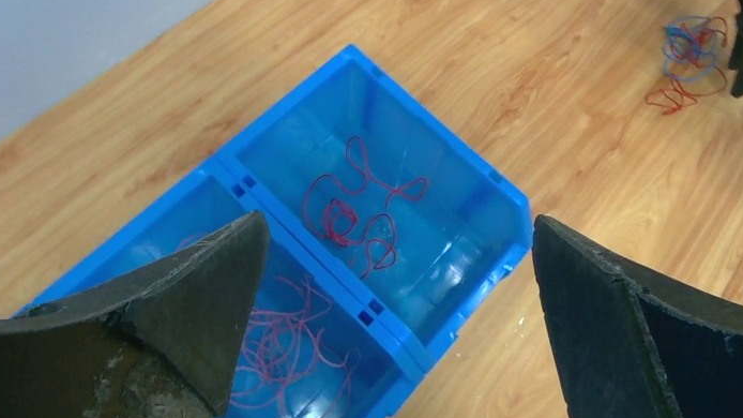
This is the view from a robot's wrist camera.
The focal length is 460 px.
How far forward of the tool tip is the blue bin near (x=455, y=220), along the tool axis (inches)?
around 7.0 in

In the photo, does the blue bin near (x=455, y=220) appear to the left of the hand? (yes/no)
no

